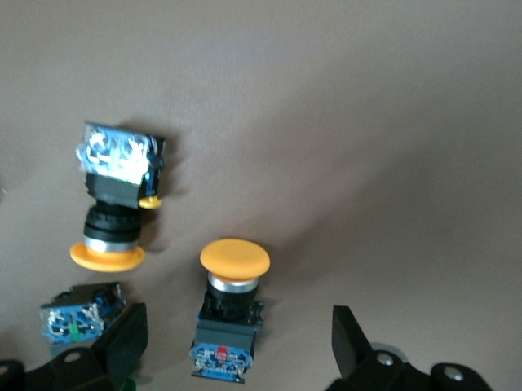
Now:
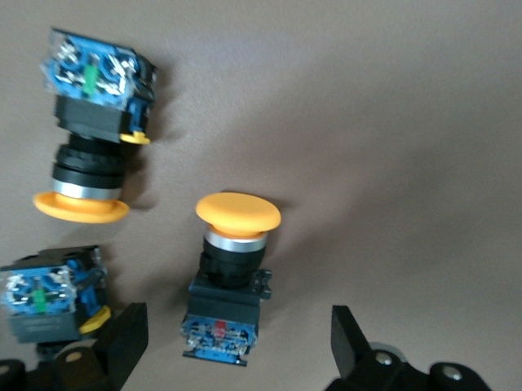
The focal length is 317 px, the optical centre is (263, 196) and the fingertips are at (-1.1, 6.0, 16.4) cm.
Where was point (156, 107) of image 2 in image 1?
[165, 170]
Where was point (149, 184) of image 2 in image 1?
[161, 231]
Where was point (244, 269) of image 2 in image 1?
[240, 305]
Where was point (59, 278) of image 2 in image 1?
[89, 314]
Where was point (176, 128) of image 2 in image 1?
[182, 186]
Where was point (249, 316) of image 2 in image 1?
[246, 343]
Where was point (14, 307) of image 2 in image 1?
[53, 337]
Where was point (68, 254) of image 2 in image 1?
[95, 292]
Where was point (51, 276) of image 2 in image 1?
[83, 312]
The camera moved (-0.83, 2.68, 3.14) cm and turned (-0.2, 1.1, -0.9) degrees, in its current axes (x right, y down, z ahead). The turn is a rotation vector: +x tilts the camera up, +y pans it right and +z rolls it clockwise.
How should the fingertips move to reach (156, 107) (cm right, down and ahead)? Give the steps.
Same point in image 1: (165, 170)
Lens distortion: small
With the camera's turn undone = (165, 170) rotated by (0.2, -1.1, 0.9) degrees = (159, 167)
Disparity in y = 167 - 107 = 60 px
Pixels from centre = 167 - 196 = -29 px
Depth = (focal length * move down - pixels from centre * move ahead) / disparity = (317 * 2.68 - (-29) * 3.14) / 60 = (849.56 - (-91.06)) / 60 = 940.62 / 60 = 15.7 cm
Right of the camera = (x - centre x) * depth / focal length = (156 - 263) * 15.7 / 317 = -5.3 cm
Down from the camera = (y - centre y) * depth / focal length = (107 - 196) * 15.7 / 317 = -4.4 cm
Offset = (right, down, depth) - fingertips = (-5.3, -4.4, 15.7) - (-1.1, 6.0, 16.4) = (-4.2, -10.4, -0.7) cm
If I closed now, would that point be between the fingertips? no
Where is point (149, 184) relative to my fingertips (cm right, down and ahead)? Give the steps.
Same point in image 1: (161, 231)
Lens distortion: small
With the camera's turn undone = (161, 231) rotated by (0.2, -1.1, 0.9) degrees = (154, 228)
Disparity in y = 228 - 184 = 44 px
Pixels from centre = 228 - 196 = 32 px
Depth = (focal length * move down - pixels from centre * move ahead) / disparity = (317 * 2.68 - 32 * 3.14) / 44 = (849.56 - 100.48) / 44 = 749.08 / 44 = 17.0 cm
Right of the camera = (x - centre x) * depth / focal length = (149 - 263) * 17.0 / 317 = -6.1 cm
Down from the camera = (y - centre y) * depth / focal length = (184 - 196) * 17.0 / 317 = -0.6 cm
Offset = (right, down, depth) - fingertips = (-6.1, -0.6, 17.0) - (-1.1, 6.0, 16.4) = (-5.0, -6.6, 0.6) cm
If I closed now, would that point be between the fingertips? no
